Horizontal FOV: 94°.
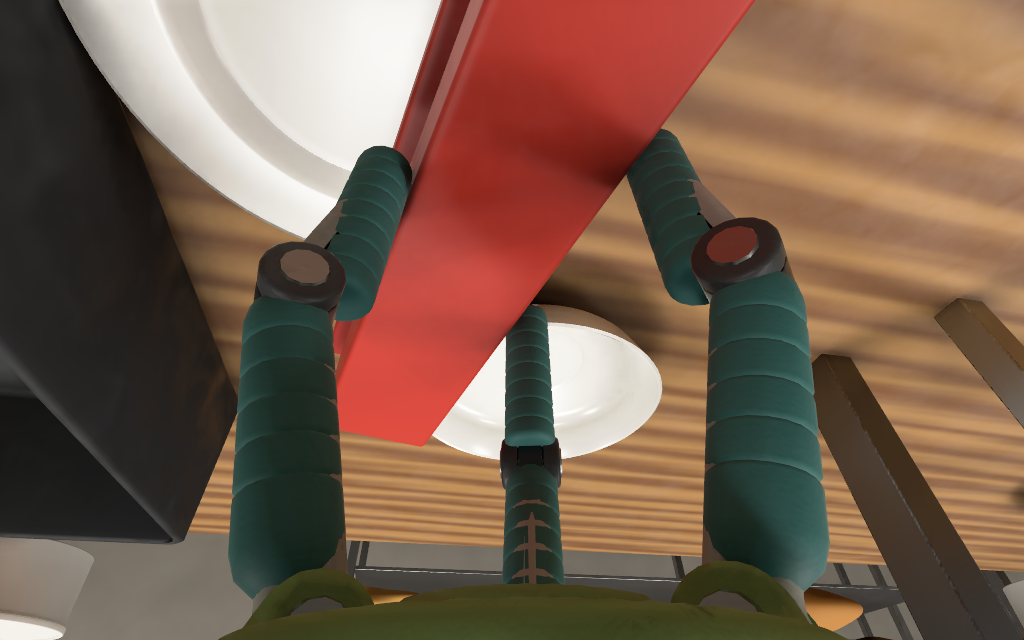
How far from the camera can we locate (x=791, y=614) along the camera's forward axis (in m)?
0.048

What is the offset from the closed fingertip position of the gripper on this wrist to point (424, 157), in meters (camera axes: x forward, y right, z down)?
(-0.020, -0.022, -0.017)

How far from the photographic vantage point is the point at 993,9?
22.8cm

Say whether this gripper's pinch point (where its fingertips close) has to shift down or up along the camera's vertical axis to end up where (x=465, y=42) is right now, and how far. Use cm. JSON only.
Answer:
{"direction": "up", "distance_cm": 3.5}

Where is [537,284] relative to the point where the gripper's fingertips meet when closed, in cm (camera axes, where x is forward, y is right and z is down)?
(0.8, 0.5, 1.0)

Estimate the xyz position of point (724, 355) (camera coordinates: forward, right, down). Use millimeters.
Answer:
(70, 31, 5)

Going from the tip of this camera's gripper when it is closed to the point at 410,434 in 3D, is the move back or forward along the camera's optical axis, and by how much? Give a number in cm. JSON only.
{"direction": "forward", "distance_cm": 7.2}

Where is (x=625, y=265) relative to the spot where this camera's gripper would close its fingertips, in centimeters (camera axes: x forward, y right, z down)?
(21.6, 7.9, -1.9)

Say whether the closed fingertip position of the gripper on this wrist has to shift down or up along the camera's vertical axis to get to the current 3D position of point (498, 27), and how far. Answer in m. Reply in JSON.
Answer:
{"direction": "up", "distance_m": 0.034}

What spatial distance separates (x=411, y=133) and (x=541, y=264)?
0.189 ft

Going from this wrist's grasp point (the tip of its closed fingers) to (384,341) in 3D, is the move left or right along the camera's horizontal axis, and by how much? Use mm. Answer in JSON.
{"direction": "left", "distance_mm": 43}

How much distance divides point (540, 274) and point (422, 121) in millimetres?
58

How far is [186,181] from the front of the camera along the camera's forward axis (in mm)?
288

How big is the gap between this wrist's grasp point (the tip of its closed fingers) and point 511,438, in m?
0.052

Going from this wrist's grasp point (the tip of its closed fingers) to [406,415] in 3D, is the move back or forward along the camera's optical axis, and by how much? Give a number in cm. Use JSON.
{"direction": "forward", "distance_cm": 6.1}

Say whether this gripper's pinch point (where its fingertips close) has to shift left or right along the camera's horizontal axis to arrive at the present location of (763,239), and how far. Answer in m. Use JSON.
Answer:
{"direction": "right", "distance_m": 0.037}

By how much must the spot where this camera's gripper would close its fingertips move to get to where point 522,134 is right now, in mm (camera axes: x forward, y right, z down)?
(-25, 0, -20)

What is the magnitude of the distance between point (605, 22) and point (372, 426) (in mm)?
163

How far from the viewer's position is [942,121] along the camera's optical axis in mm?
268

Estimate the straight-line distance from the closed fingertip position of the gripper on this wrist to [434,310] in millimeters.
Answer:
35
